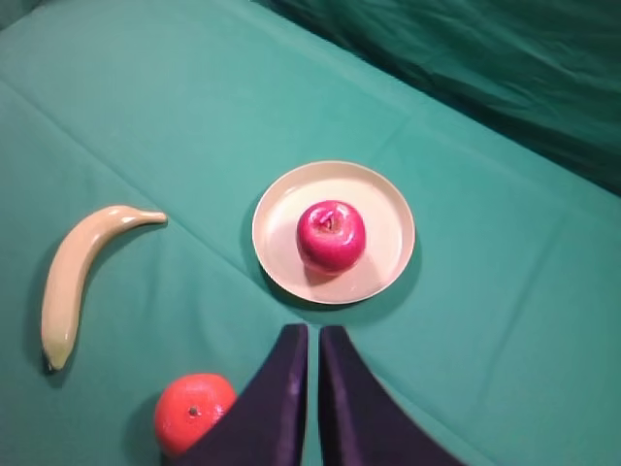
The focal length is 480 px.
**Locate any crimson apple with one point. If something is missing from the image, reply 'n/a'.**
(333, 235)

**Locate the pale yellow plate and estimate the distance from the camera (centimetres). If something is missing from the image, reply 'n/a'.**
(388, 209), 57 centimetres

**What depth would a depth sensor at the camera report for the spot at pixel (142, 313)? A rough figure will do. Answer in a sentence.**
The camera is separated from the spot at pixel (142, 313) by 52 centimetres.

